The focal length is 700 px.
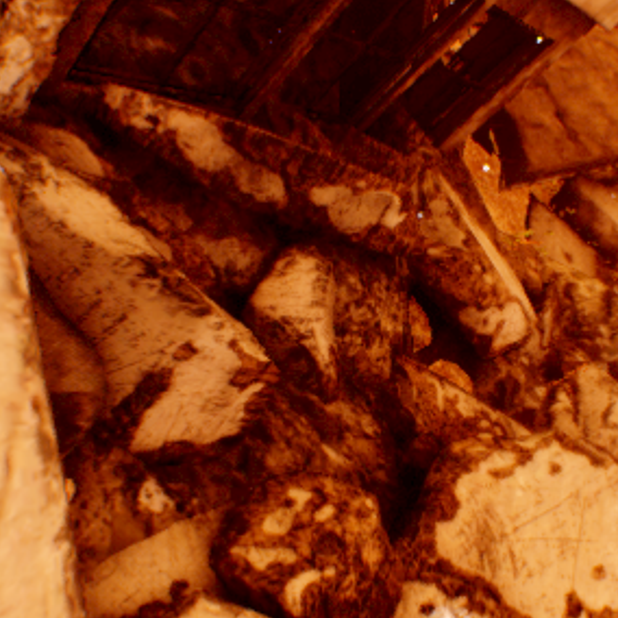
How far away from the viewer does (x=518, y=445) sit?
4761 mm

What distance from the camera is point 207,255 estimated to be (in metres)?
4.78

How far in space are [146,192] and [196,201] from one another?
328mm

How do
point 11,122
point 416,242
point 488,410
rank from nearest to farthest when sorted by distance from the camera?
point 11,122 < point 416,242 < point 488,410

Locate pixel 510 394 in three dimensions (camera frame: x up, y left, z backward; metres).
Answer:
(-0.85, -2.00, -6.56)

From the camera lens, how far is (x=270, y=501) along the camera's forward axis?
4.15 m

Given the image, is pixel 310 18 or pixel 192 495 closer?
pixel 192 495

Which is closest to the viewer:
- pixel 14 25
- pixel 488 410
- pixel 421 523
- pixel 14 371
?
pixel 14 371

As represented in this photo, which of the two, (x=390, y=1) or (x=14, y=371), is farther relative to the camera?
(x=390, y=1)

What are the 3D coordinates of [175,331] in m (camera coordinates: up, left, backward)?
(-0.12, 0.61, -3.48)

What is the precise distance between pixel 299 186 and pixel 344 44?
46.4 inches

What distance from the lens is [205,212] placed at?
16.0 ft

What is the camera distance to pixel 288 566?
12.5 feet

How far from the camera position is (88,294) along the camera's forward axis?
3.61 meters

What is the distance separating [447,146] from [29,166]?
15.9 feet

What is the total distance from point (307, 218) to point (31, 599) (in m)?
2.97

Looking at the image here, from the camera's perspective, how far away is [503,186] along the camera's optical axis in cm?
870

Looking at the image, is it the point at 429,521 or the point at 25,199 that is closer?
the point at 25,199

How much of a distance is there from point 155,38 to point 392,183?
1.89 metres

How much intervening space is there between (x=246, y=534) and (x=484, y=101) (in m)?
4.98

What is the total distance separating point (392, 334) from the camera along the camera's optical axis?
5.51m

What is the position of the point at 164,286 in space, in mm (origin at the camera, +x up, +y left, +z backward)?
(97, 651, -3429)

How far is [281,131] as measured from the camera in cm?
535
